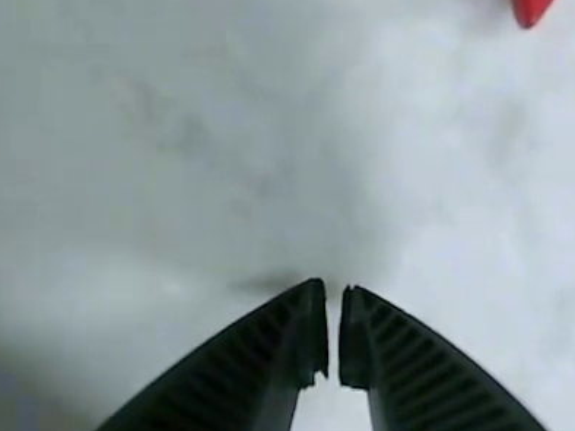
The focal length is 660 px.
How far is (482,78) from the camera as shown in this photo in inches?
4.25

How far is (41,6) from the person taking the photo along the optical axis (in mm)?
108

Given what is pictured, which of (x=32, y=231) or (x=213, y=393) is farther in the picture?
(x=32, y=231)

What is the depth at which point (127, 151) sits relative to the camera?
0.116 meters

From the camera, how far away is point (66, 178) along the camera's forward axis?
4.65 inches

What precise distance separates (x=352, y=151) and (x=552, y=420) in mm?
72

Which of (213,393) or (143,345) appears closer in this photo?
(213,393)

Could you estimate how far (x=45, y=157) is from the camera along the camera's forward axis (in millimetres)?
117

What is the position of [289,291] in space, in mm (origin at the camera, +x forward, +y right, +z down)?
(118, 0, 14)

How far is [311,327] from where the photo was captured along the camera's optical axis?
0.114m

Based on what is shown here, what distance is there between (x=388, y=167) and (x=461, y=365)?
0.037 m

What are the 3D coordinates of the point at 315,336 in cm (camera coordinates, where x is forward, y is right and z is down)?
(11.5, 0.5, 2.1)

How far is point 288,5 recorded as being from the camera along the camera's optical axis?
10.5 centimetres

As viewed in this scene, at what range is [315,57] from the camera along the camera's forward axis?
0.355 feet

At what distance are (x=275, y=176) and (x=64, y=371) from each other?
57mm

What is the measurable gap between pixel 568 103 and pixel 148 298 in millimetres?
84

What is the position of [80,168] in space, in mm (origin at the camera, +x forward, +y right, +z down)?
(117, -35, -8)

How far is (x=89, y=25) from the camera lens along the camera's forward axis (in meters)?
0.108

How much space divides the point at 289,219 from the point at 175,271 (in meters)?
0.023
